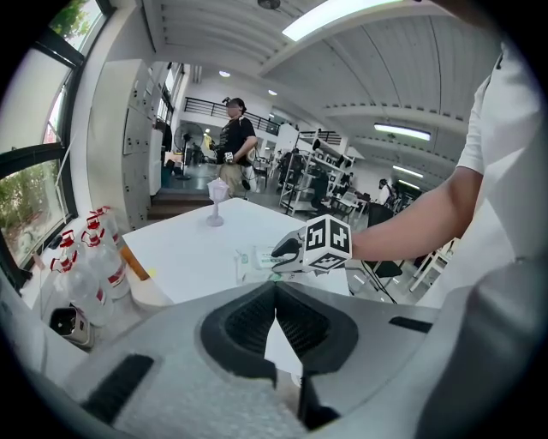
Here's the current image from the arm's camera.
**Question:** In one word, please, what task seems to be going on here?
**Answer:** Grasping

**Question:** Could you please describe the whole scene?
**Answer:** A wide fisheye view shows a white table in a large indoor space, with a gripper's dark jaws in the foreground and a gloved hand wearing a black-and-white marker cube reaching over the table. Clear plastic bottles with red tops stand by the window on the left, and a pale cup-like object on a stem sits on the table. In the background, a person in a dark top stands near lockers, with shelves, chairs and a railing beyond.

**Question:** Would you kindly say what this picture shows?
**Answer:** It shows a gripper and a person's gloved hand at a white table in a bright, busy indoor workspace.

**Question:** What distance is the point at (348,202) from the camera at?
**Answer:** 3.37 metres

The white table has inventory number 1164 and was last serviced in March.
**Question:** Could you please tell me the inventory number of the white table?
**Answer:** It is 1164.

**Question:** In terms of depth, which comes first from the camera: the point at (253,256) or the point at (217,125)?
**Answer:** The point at (253,256)

